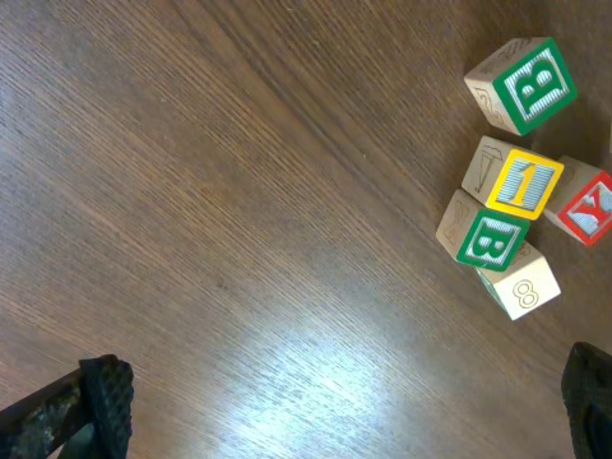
1. Distance of the yellow cube at (523, 182) from the lens? A rough figure will do.
19 cm
2. Give the depth of the surface at (383, 217) relative to the camera. A rough figure will do.
22 cm
3. How far into the scene is the surface at (364, 270), counting from the camera? A rough figure will do.
24 cm
4. does the surface at (27, 58) sit closer to the lens than the surface at (342, 356) does
Yep
5. what depth is the surface at (69, 143) at
A rough figure will do.
20 cm
